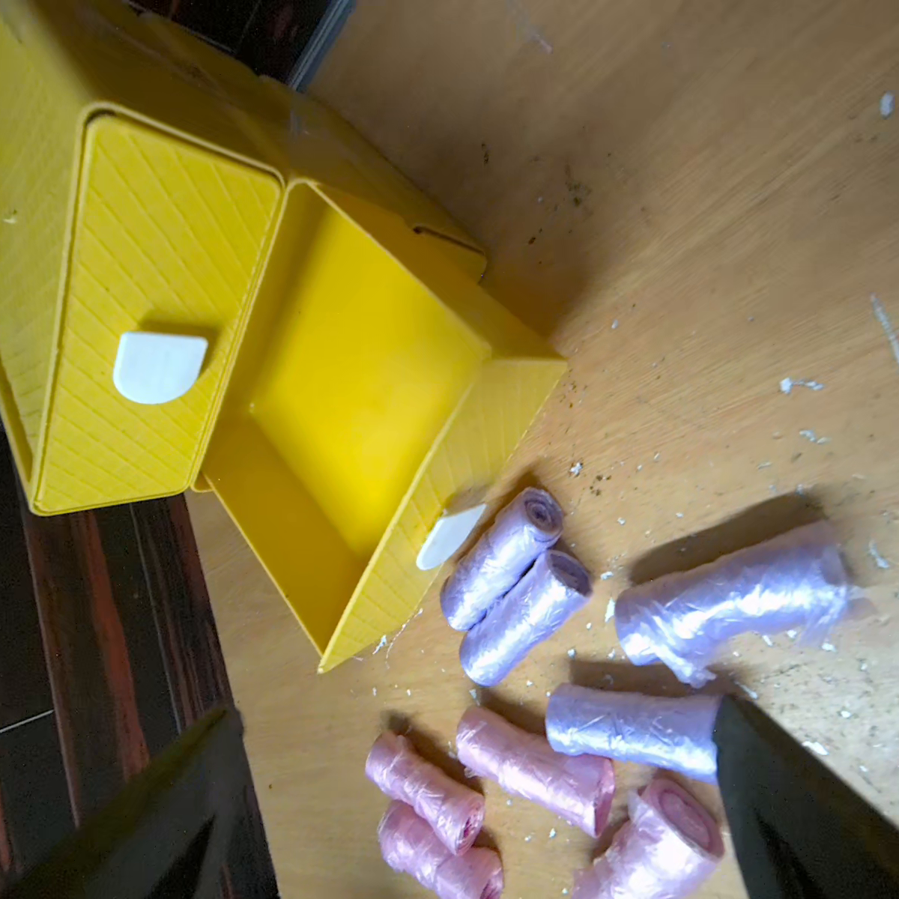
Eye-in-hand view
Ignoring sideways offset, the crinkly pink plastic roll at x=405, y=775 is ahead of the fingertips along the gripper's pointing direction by 17.6cm.
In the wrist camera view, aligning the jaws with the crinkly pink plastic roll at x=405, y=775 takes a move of 4.9cm to the left and 29.4cm down.
